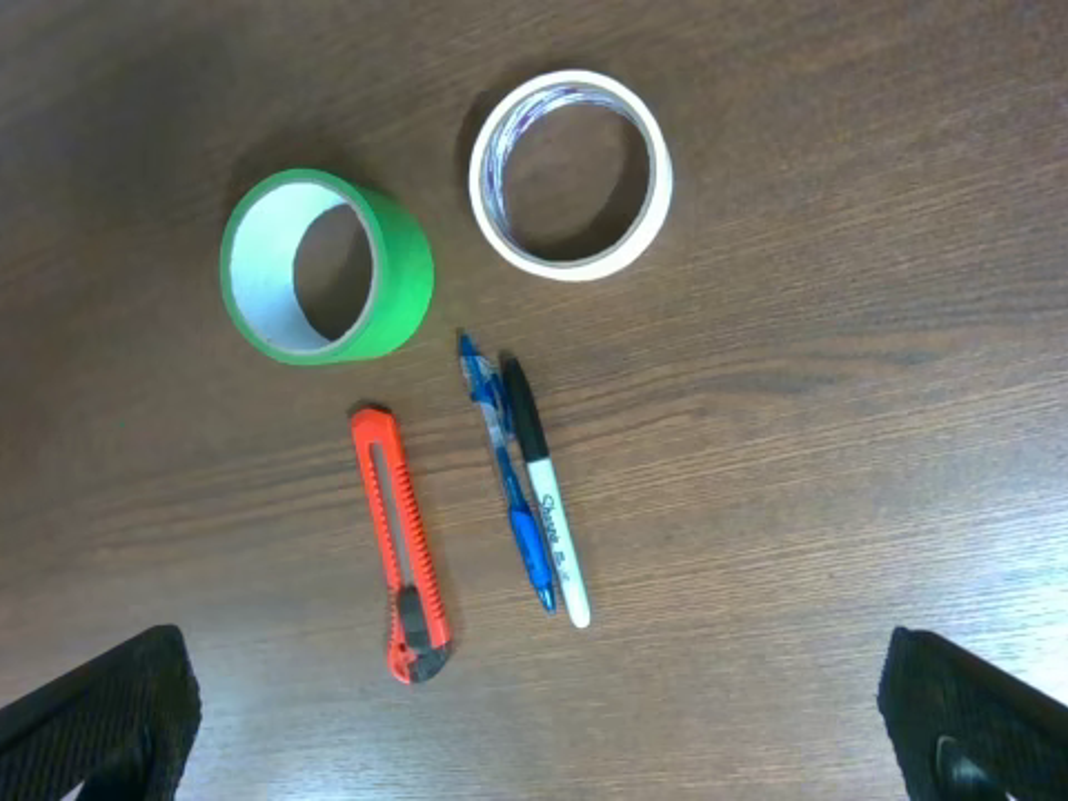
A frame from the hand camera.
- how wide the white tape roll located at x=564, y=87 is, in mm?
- That'd be about 92 millimetres.
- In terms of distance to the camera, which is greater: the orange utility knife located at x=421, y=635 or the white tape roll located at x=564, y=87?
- Farther: the orange utility knife
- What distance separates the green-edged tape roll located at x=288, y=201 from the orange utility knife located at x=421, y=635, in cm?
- It comes to 23.1 centimetres.
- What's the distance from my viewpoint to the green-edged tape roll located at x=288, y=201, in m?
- I'd estimate 0.352 metres.
